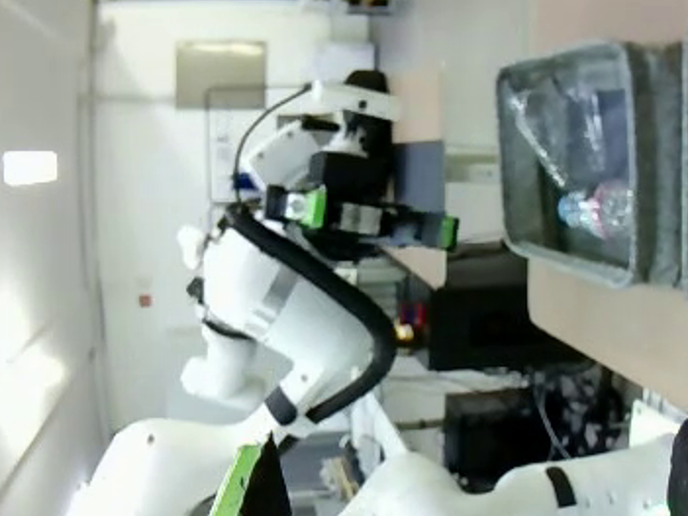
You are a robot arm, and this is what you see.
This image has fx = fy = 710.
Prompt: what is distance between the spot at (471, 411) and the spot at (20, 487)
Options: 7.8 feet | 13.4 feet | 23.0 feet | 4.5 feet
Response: 7.8 feet

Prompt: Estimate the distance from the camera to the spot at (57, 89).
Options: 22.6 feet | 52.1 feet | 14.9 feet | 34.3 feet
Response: 14.9 feet

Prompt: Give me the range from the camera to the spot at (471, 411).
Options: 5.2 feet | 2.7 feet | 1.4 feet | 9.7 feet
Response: 9.7 feet

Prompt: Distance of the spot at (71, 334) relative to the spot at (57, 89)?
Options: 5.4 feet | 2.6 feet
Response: 5.4 feet

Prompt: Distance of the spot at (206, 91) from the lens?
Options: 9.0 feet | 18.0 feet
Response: 18.0 feet

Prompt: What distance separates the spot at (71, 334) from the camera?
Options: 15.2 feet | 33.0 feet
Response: 15.2 feet

